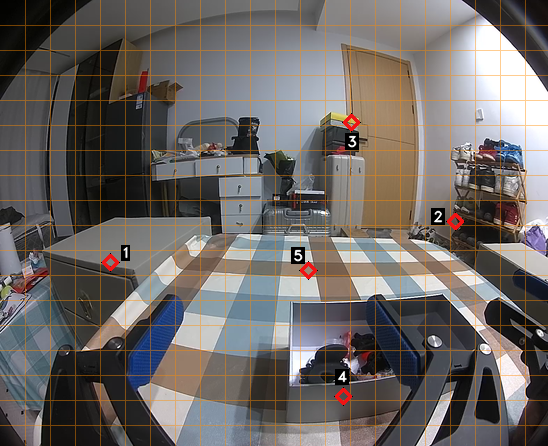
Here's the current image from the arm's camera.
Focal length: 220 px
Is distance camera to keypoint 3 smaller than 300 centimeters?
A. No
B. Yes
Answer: B.
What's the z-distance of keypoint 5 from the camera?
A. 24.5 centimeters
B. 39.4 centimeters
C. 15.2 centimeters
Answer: B.
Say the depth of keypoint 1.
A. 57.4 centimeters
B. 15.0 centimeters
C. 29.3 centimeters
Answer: C.
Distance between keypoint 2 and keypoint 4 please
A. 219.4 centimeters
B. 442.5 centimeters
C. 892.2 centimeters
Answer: A.
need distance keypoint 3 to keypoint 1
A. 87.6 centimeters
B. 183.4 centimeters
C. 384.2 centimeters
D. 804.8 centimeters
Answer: B.
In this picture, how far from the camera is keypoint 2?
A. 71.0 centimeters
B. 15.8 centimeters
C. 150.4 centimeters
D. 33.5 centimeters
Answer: C.
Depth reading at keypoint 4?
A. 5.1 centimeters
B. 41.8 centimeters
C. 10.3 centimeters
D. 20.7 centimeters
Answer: C.
